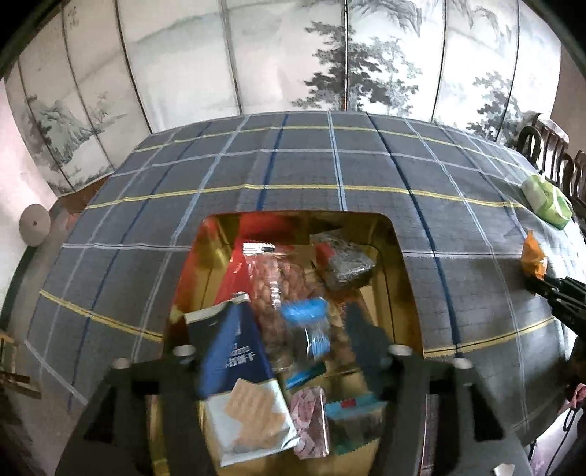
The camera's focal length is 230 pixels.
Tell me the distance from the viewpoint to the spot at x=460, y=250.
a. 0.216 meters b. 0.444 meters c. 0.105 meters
a
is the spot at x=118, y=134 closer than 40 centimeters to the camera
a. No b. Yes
a
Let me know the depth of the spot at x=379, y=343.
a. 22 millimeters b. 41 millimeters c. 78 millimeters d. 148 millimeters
c
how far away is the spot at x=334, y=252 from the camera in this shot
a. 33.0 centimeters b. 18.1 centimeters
b
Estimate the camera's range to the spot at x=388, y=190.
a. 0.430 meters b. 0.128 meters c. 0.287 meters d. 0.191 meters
c
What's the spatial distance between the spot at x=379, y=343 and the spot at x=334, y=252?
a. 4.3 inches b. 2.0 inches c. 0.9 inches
a
